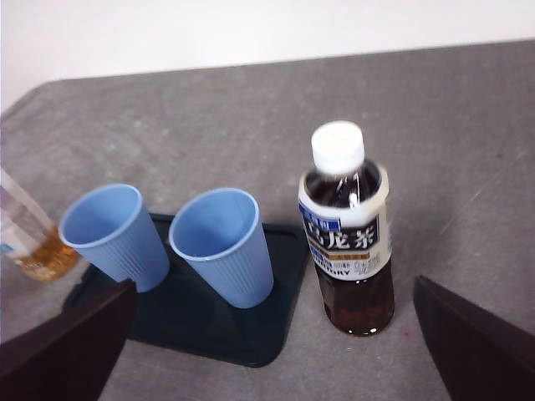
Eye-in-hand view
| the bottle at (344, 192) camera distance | 9.3 inches |
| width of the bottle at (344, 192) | 2.2 inches |
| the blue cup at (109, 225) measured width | 3.0 inches |
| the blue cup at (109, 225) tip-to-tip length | 4.7 inches |
